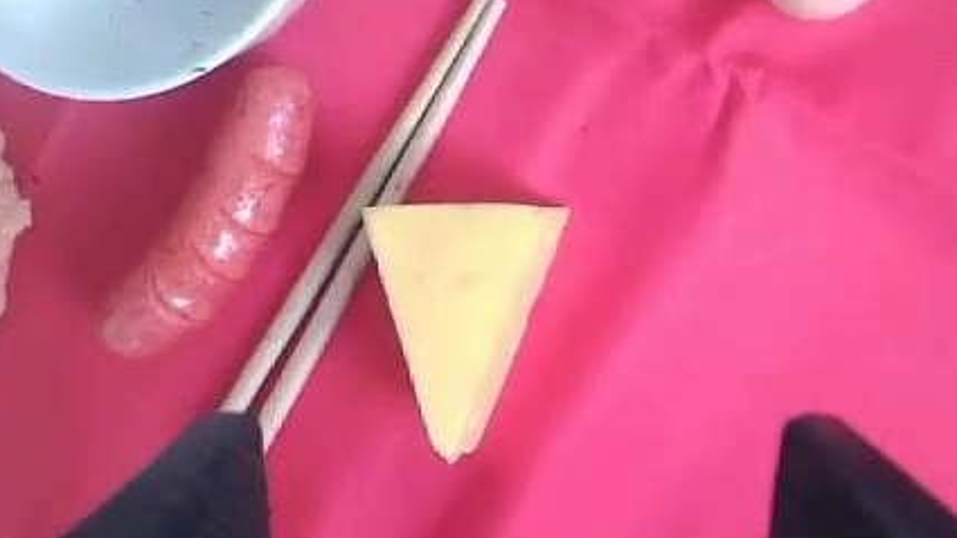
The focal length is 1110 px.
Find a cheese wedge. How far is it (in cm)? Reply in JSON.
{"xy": [462, 264], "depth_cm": 28.7}
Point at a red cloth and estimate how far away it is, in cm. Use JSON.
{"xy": [937, 217], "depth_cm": 28.9}
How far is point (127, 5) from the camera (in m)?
0.348
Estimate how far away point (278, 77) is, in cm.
32.0
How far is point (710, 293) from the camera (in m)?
0.302
